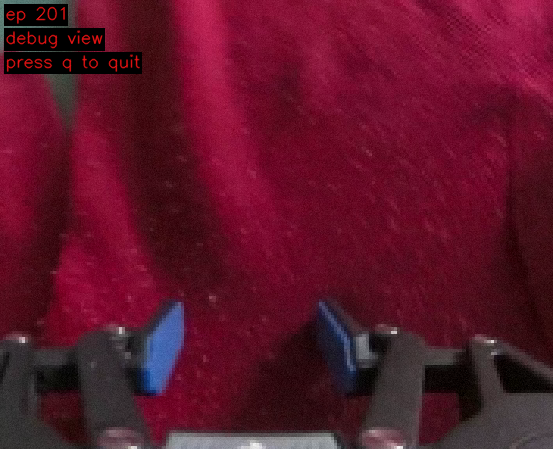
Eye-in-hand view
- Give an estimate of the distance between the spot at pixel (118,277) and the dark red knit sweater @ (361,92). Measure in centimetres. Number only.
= 14.2
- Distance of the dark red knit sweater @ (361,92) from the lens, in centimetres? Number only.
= 20.6
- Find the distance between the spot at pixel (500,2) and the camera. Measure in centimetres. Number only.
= 21.2
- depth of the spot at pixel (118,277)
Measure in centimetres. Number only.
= 19.3
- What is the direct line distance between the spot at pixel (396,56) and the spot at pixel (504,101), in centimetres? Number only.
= 5.9
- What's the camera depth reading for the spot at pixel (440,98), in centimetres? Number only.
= 19.3
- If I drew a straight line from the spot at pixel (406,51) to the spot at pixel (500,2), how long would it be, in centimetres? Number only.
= 7.5
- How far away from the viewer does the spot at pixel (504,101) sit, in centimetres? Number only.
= 18.5
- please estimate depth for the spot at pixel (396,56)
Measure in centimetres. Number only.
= 21.1
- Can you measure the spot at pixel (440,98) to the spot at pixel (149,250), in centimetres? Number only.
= 15.1
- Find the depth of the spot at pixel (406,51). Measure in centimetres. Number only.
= 21.0
